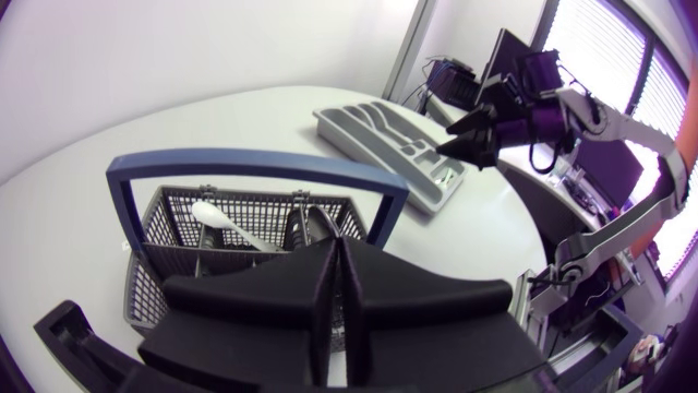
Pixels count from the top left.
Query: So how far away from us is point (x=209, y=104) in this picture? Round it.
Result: In camera coordinates, point (x=209, y=104) has a depth of 0.59 m.
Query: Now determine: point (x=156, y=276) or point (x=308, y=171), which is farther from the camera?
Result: Out of point (x=156, y=276) and point (x=308, y=171), the one further from the camera is point (x=156, y=276).
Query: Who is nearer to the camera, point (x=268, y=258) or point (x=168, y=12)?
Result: Out of point (x=268, y=258) and point (x=168, y=12), closest to the camera is point (x=268, y=258).
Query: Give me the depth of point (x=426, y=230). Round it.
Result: The scene depth at point (x=426, y=230) is 0.44 m.
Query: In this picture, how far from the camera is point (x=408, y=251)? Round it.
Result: Point (x=408, y=251) sits 0.39 m from the camera.
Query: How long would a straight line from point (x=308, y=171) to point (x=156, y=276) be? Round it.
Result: The vector from point (x=308, y=171) to point (x=156, y=276) has a length of 0.20 m.
